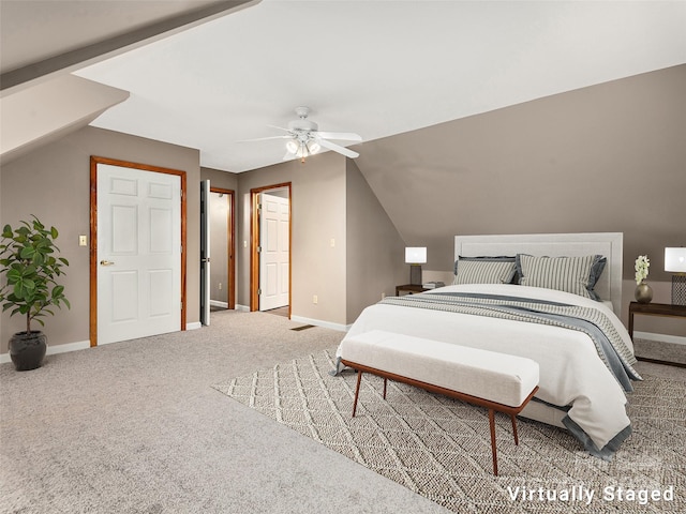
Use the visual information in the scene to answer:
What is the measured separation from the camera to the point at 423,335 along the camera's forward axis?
2725 mm

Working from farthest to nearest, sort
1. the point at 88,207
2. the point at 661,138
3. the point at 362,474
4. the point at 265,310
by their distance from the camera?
the point at 265,310 > the point at 88,207 > the point at 661,138 > the point at 362,474

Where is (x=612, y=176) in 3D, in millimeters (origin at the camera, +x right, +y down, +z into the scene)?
(2682, -805, 3643)

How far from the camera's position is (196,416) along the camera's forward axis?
2.45 metres

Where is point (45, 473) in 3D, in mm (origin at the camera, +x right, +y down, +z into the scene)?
(-1484, 1083, 1826)

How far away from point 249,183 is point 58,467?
4927 mm

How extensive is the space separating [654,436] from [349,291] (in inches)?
132

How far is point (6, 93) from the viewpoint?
1.35 metres

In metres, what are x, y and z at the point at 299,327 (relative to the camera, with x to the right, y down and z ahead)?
(-0.61, 0.98, 5.12)

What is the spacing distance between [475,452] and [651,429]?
3.90ft

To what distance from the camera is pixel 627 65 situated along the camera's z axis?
266cm

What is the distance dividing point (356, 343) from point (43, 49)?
2104 mm

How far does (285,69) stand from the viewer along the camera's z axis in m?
2.68

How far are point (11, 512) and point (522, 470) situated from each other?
2.34m

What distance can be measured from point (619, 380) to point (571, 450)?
66 centimetres

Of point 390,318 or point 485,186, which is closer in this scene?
point 390,318

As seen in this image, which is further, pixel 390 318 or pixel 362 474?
pixel 390 318

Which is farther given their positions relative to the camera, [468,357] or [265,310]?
[265,310]

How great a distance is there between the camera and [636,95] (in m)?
2.99

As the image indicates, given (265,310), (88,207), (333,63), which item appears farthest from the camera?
(265,310)

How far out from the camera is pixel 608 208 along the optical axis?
3.91 meters

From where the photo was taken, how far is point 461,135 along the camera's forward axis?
13.0ft

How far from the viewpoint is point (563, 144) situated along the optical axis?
11.8ft
